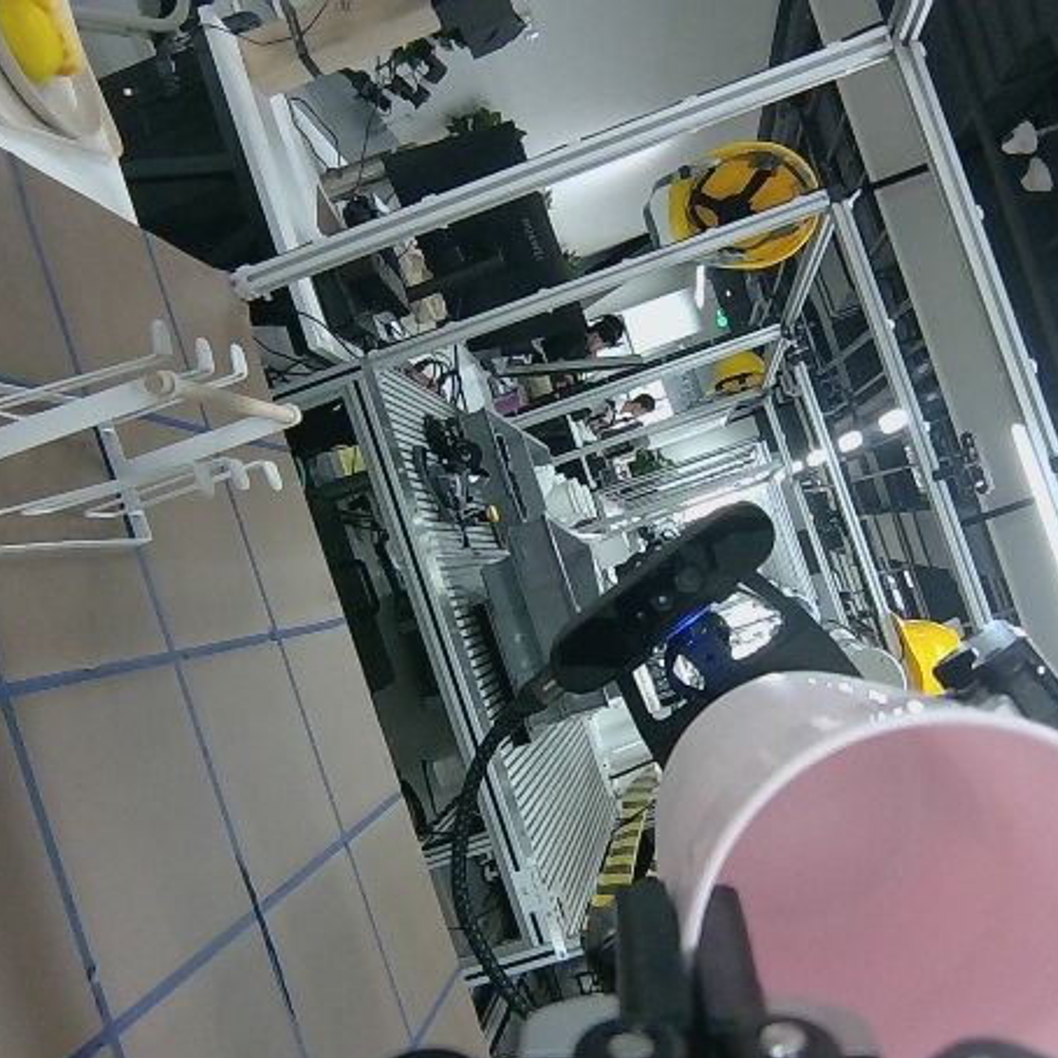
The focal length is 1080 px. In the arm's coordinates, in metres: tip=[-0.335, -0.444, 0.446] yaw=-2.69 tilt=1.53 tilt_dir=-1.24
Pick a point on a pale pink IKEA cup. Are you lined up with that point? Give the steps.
Pale pink IKEA cup: at (949, 875)
Spot straight below the gripper: (675, 951)
Offset right in the image ≈ 0.028 m
Offset up in the image ≈ 0.042 m
Image right, in the arm's axes = (cos(yaw), sin(yaw)) = (cos(-2.69), sin(-2.69)) = (-0.900, -0.436)
Image up, in the arm's axes = (-sin(yaw), cos(yaw)) = (0.436, -0.900)
Move = offset right · image right + offset up · image up = 0.028 · (-0.900, -0.436) + 0.042 · (0.436, -0.900) = (-0.007, -0.050) m
Target = tip + move = (-0.335, -0.444) + (-0.007, -0.050) = (-0.342, -0.494) m
Length of the move = √((-0.007)² + (-0.050)²) = 0.050 m
Lined up (within 0.02 m)? 0.050 ≥ 0.02, so no
